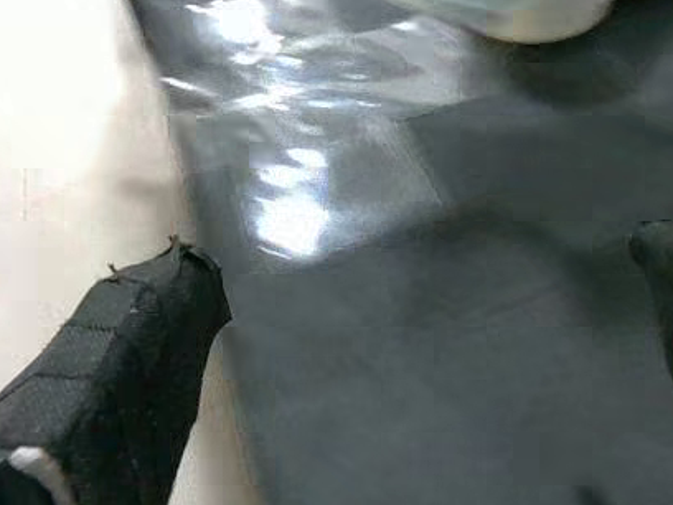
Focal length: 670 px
- Let me know the depth of pixel (165, 259).
(A) 65 mm (B) 95 mm (C) 139 mm (D) 204 mm
- B
- Quick one: pixel (355, 423) nearer the lens than pixel (385, 121)?
(A) No (B) Yes
- B
- Which one is deeper in the image, pixel (182, 4) or pixel (573, 367)?
(A) pixel (573, 367) (B) pixel (182, 4)
- B
- I need the actual distance from pixel (385, 121) to pixel (573, 367), not the on-screen one.
(A) 56 mm (B) 79 mm (C) 110 mm
- C
- How far off is pixel (330, 314) from whoever took this picture?
(A) 200 mm (B) 80 mm (C) 127 mm
- A
